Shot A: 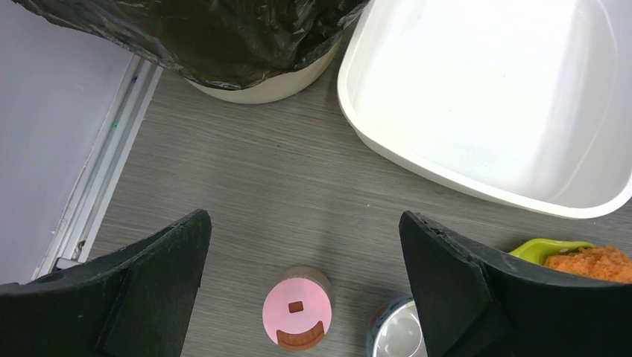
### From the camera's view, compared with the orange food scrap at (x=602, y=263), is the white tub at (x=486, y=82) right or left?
left

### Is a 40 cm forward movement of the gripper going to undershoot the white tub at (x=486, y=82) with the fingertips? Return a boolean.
false

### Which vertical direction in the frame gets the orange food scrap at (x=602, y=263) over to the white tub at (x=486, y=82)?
up

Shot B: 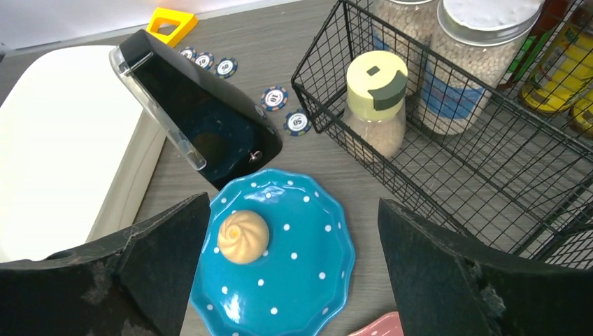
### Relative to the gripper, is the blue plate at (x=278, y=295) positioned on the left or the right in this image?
left

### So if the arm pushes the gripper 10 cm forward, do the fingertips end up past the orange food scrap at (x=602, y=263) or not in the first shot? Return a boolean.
true

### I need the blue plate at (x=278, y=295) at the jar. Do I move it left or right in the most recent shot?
right

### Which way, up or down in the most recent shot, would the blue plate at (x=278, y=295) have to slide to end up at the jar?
up

